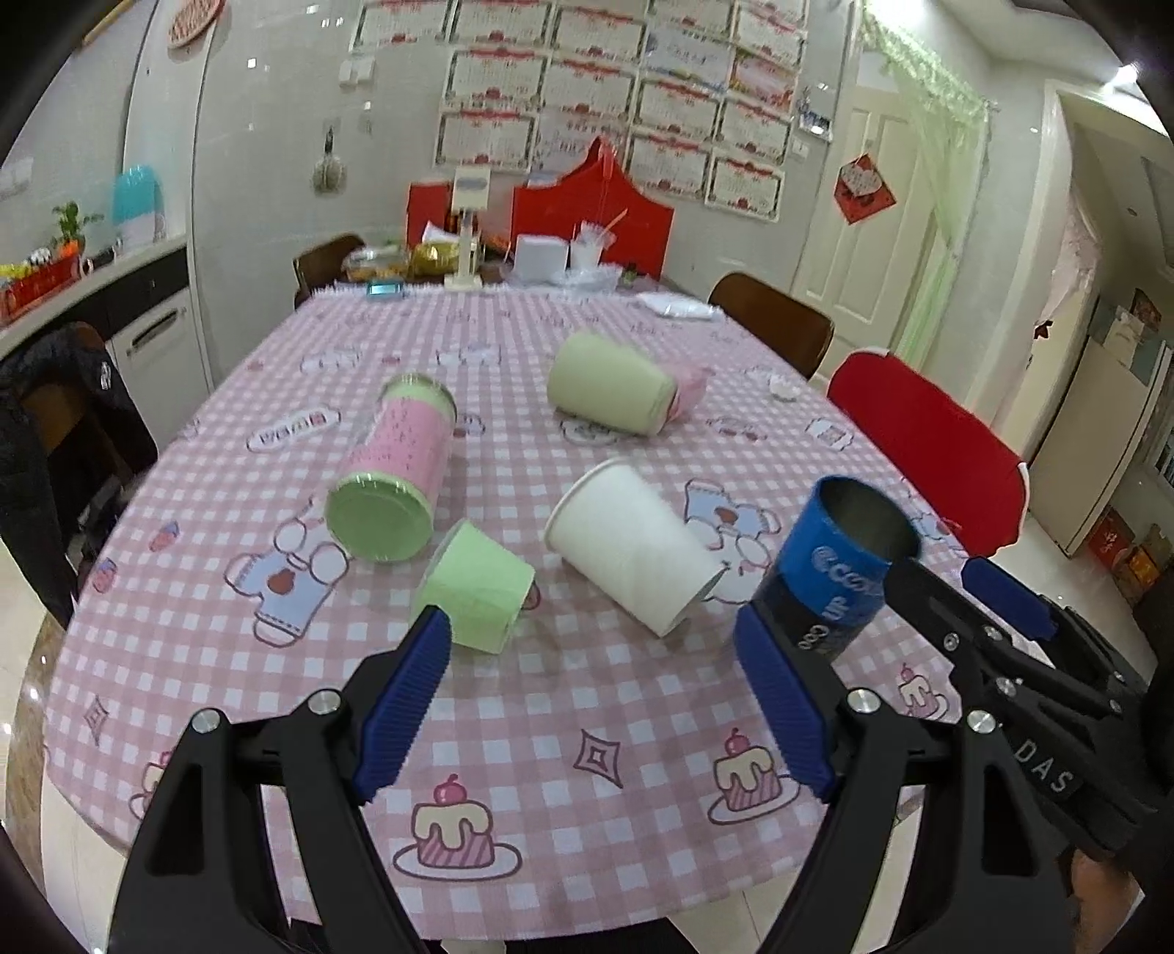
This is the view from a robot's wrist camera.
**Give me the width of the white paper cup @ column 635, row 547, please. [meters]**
Best guess: 0.060 meters.

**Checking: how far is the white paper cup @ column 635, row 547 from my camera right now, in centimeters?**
It's about 23.6 centimeters away.

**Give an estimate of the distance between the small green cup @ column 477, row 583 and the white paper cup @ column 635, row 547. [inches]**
Approximately 3.3 inches.

